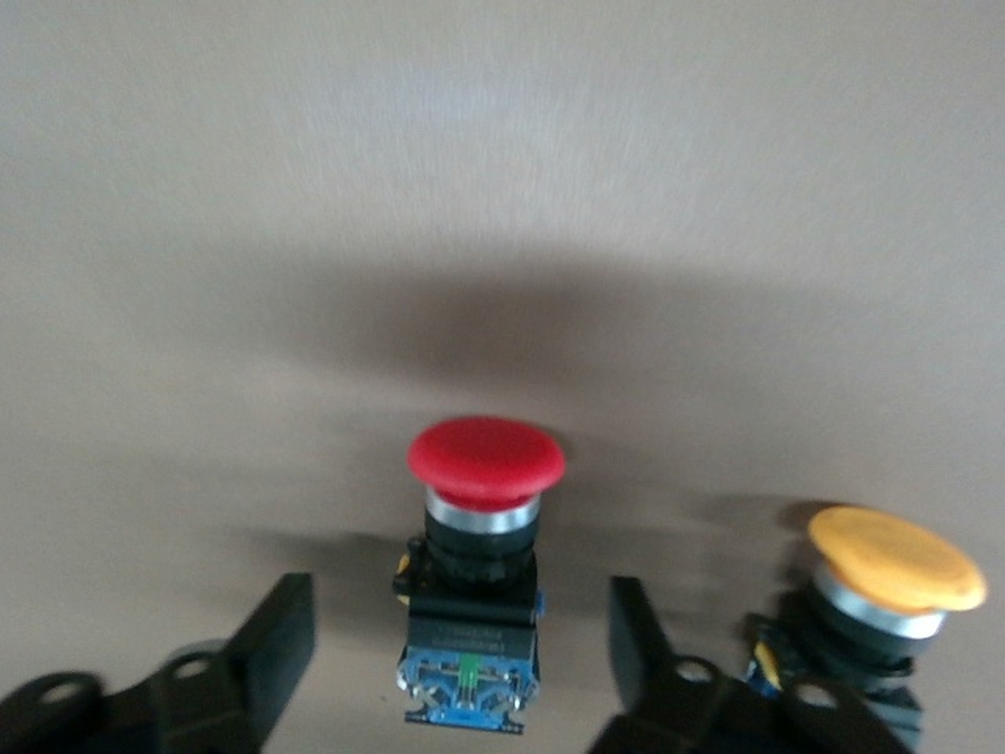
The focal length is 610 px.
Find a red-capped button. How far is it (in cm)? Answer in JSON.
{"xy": [482, 464], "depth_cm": 14.8}
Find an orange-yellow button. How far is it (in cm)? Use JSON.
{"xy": [902, 566], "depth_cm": 14.7}
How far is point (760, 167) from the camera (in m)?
0.15
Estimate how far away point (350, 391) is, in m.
0.17
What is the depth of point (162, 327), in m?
0.17
